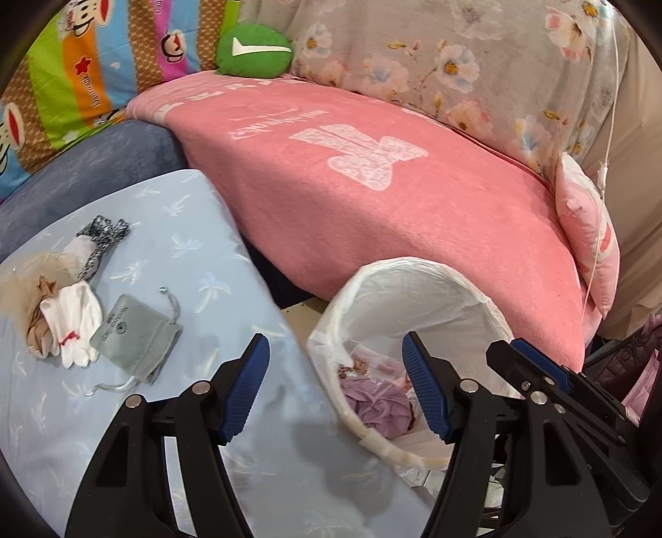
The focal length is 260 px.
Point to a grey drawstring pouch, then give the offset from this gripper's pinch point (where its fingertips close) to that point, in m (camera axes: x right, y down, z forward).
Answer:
(135, 337), offset (-0.204, 0.033, 0.060)

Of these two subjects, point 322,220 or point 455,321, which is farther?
point 322,220

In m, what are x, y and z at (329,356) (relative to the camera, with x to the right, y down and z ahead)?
(-0.007, 0.076, 0.217)

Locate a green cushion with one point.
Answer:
[254, 51]

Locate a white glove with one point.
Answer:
(78, 326)

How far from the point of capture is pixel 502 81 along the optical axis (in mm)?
509

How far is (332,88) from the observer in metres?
0.792

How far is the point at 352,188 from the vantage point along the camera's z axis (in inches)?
14.07

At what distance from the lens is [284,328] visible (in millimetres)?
248

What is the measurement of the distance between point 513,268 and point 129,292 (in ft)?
1.727

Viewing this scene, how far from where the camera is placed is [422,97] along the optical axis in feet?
2.388

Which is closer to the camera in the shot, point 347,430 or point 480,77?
point 347,430

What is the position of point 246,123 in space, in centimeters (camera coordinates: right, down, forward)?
(-18.6, -30.3, 44.0)

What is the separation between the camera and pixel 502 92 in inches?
21.00

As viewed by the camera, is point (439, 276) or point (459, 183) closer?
point (439, 276)

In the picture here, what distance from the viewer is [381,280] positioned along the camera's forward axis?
0.323 metres

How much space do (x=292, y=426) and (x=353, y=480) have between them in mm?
73

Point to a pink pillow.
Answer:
(587, 231)

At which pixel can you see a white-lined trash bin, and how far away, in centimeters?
(418, 285), 34.4 centimeters

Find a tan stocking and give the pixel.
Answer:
(37, 331)

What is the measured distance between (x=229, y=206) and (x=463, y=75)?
2.714 ft

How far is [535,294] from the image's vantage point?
301 millimetres

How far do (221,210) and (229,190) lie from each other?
16.9 cm
